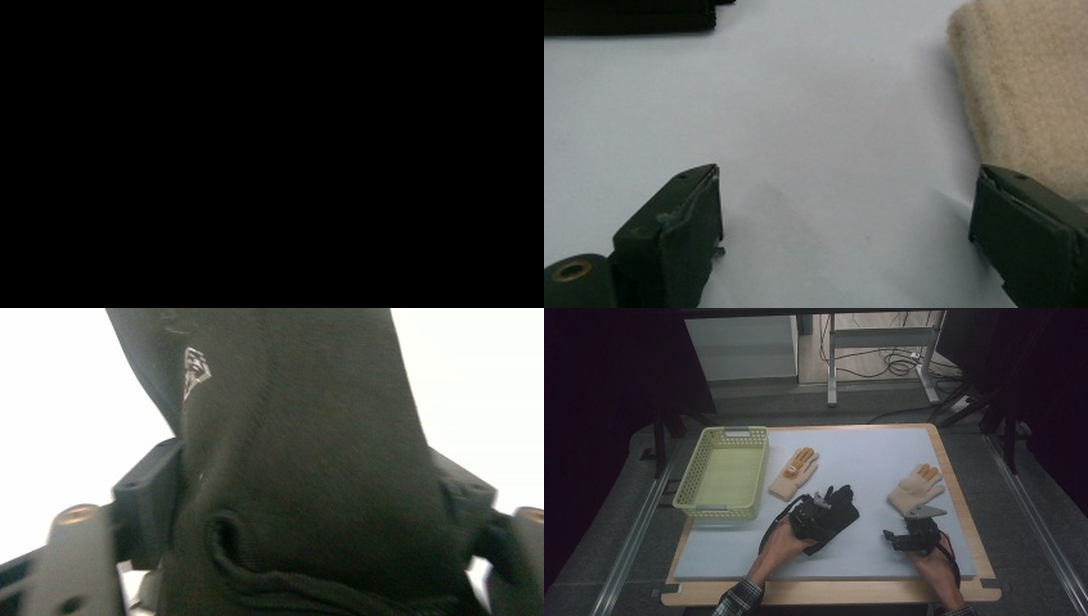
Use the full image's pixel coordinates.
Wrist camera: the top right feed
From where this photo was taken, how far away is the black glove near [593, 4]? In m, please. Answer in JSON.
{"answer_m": 0.145}
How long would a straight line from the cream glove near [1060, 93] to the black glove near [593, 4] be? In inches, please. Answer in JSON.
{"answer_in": 6.8}
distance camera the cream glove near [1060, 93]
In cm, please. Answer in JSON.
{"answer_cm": 10.8}
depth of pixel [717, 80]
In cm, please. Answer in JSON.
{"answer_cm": 13.8}
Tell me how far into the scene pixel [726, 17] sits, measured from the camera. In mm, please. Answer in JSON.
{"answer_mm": 156}
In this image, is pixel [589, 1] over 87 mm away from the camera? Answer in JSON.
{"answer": true}
